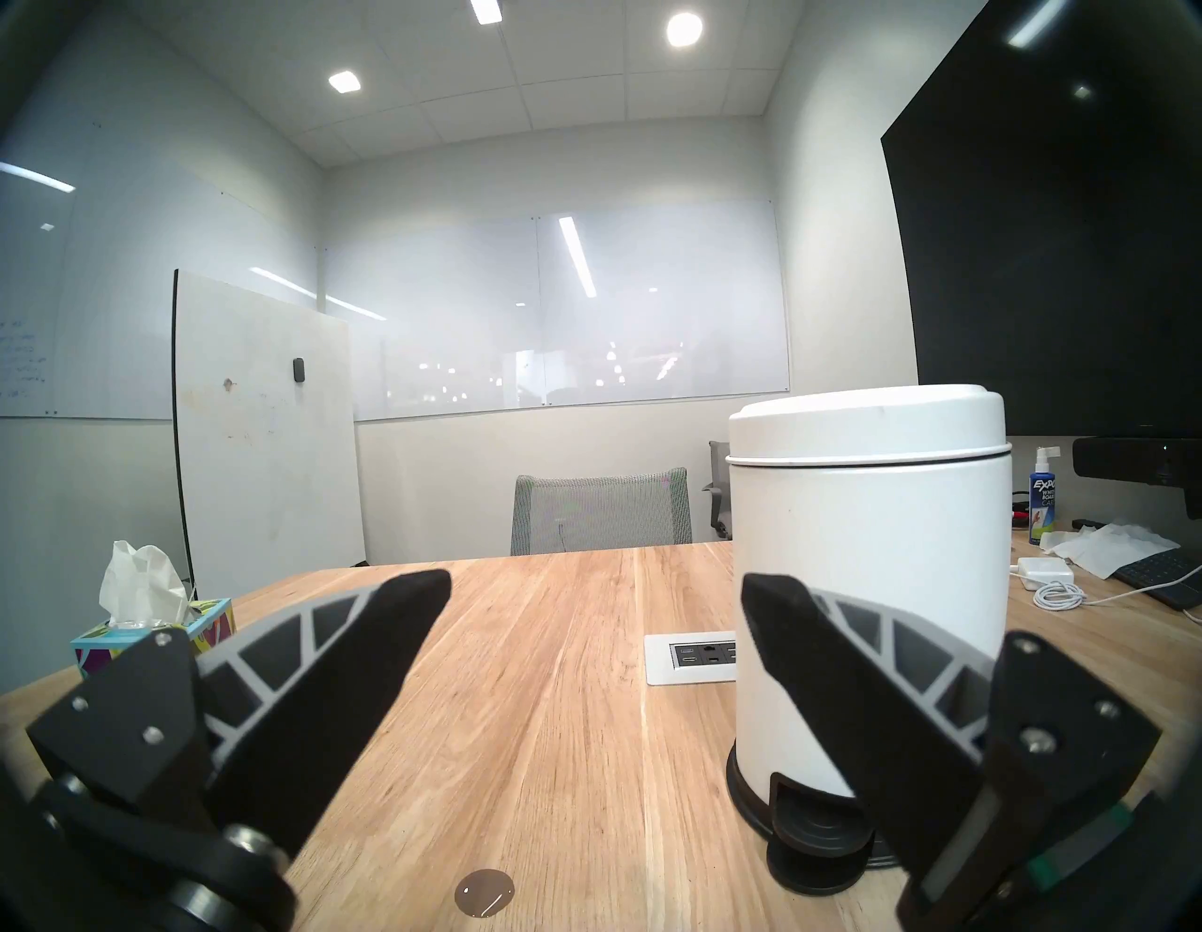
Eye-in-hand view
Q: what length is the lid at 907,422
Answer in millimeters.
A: 146 mm.
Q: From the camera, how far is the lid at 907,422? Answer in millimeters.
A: 199 mm.
